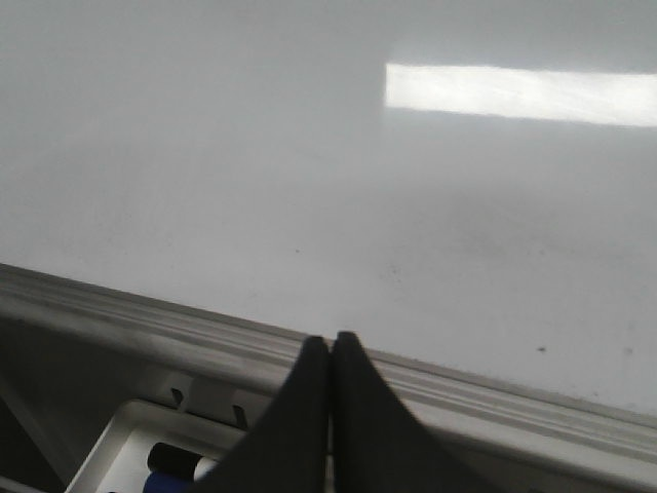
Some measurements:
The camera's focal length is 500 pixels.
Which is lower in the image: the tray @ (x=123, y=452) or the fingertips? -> The tray @ (x=123, y=452).
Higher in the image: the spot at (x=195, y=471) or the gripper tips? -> The gripper tips.
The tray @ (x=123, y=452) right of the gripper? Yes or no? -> No.
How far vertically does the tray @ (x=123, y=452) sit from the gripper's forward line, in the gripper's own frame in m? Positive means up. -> -0.153
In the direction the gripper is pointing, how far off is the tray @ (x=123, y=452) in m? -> 0.138
